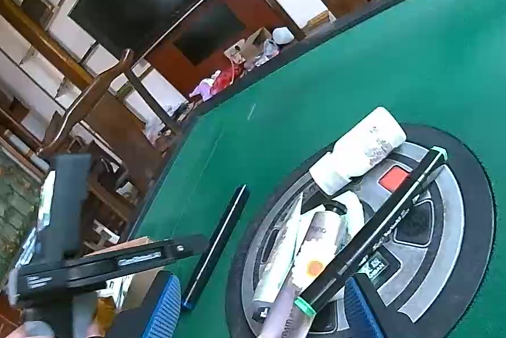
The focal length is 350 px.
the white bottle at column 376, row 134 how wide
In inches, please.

approx. 1.3 inches

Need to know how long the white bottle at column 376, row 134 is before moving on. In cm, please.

approx. 8.1 centimeters

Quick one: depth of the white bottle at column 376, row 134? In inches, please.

approx. 10.2 inches

